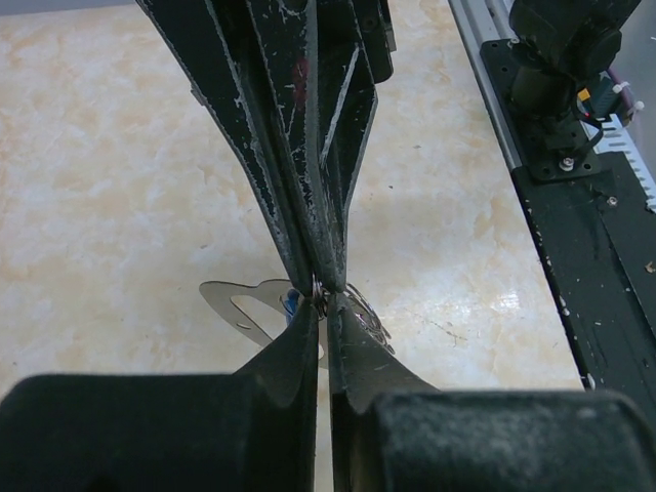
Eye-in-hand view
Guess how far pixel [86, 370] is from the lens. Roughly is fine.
approx. 36 centimeters
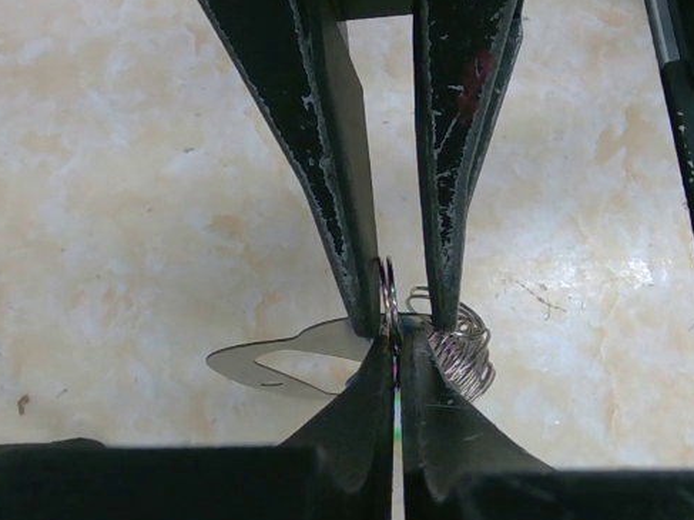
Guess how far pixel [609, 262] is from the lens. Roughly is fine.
approx. 35 centimeters
